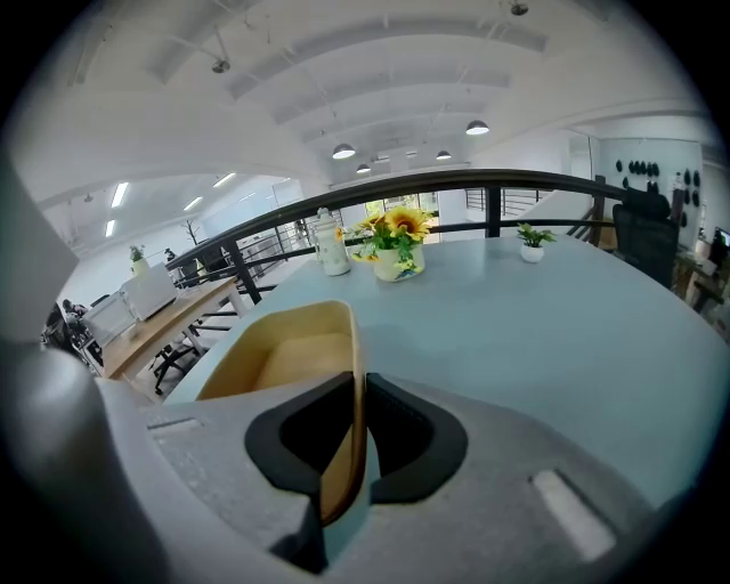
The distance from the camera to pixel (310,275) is 0.569 meters.
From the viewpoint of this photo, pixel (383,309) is 0.317 meters away.
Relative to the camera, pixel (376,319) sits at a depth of 0.295 meters.
